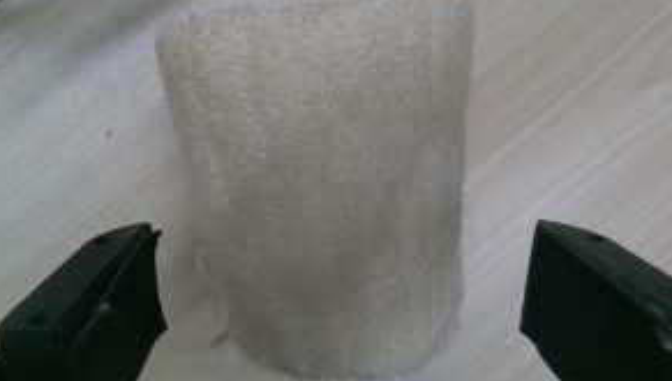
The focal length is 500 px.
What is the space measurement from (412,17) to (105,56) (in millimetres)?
87

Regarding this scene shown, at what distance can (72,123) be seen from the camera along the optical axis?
130 mm

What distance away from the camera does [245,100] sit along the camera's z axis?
0.085 metres

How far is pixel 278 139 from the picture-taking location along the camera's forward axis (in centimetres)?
8.7

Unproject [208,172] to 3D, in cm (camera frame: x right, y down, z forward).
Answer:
(-2.4, -0.3, 9.4)

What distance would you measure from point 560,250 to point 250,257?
5.5 centimetres

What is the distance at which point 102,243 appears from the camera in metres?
0.085

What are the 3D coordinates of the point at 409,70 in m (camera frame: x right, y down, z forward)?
(0.012, -0.020, 0.088)

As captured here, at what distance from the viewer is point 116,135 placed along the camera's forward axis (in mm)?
133

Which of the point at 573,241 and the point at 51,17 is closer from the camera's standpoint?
the point at 573,241

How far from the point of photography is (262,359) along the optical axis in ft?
0.336

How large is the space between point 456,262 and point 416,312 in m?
0.015

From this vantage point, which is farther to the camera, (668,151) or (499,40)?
(668,151)

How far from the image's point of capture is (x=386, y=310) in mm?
96

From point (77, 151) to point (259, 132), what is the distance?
0.237ft

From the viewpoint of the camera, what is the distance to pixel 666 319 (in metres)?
0.069

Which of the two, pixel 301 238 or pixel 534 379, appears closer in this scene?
pixel 301 238
